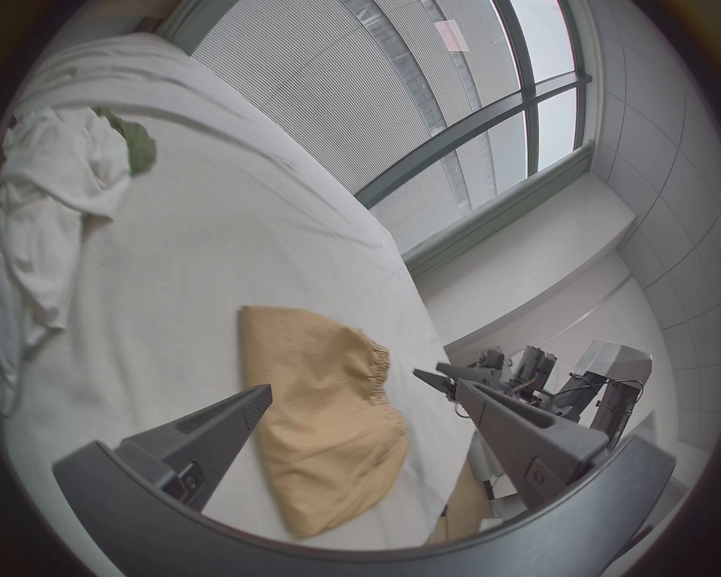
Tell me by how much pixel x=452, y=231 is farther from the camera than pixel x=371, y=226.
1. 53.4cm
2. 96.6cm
1.

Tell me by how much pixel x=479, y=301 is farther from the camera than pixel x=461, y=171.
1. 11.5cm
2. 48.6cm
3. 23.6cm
2.

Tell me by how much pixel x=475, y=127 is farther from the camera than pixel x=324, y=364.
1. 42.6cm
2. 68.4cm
2.

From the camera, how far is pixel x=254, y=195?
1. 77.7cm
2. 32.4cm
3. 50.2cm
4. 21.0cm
2.

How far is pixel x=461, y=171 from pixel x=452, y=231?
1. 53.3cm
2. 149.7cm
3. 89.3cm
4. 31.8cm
1.

